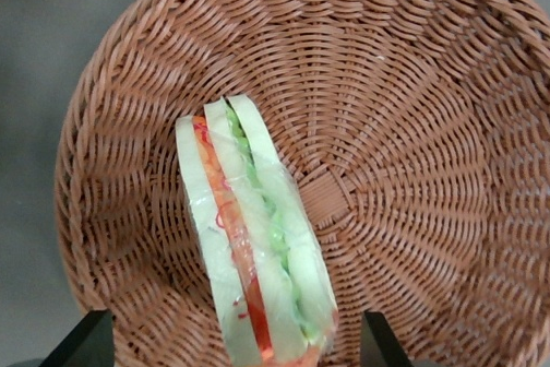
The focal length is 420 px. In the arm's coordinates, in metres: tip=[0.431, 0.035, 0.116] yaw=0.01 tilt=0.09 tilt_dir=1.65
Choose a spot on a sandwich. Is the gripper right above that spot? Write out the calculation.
Sandwich: pixel (274, 303)
Going straight down, the gripper lands at: (240, 317)
Gap right in the image: about 0.014 m
Gap up in the image: about 0.005 m
Image right, in the arm's axes = (cos(yaw), sin(yaw)) = (cos(0.01), sin(0.01)) = (1.000, 0.010)
Image up, in the arm's axes = (-sin(yaw), cos(yaw)) = (-0.010, 1.000)
Move = gap right * image right + gap up * image up = 0.014 * (1.000, 0.010) + 0.005 * (-0.010, 1.000) = (0.014, 0.005) m
Goal = tip + move = (0.431, 0.035) + (0.014, 0.005) = (0.445, 0.040) m
Length of the move = sqrt(0.014^2 + 0.005^2) = 0.015 m
Lined up (within 0.02 m)? 0.015 < 0.02, so yes
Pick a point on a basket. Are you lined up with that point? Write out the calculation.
Basket: pixel (422, 96)
Going straight down, the gripper lands at: (240, 317)
Gap right in the image: about 0.105 m
Gap up in the image: about 0.096 m
Image right, in the arm's axes = (cos(yaw), sin(yaw)) = (cos(0.01), sin(0.01)) = (1.000, 0.010)
Image up, in the arm's axes = (-sin(yaw), cos(yaw)) = (-0.010, 1.000)
Move = gap right * image right + gap up * image up = 0.105 * (1.000, 0.010) + 0.096 * (-0.010, 1.000) = (0.104, 0.097) m
Goal = tip + move = (0.431, 0.035) + (0.104, 0.097) = (0.535, 0.132) m
Length of the move = sqrt(0.104^2 + 0.097^2) = 0.142 m
Lined up (within 0.02 m)? 0.142 >= 0.02, so no
